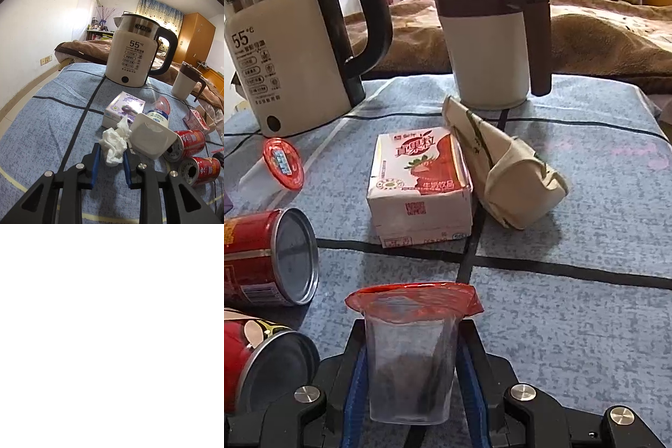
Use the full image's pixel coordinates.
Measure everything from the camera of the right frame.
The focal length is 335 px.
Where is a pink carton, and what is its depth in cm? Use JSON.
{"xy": [419, 187], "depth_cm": 16.8}
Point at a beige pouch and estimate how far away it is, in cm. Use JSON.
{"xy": [505, 177], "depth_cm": 15.6}
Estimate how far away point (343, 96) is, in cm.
34.5
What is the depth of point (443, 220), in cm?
16.9
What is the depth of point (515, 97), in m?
0.285
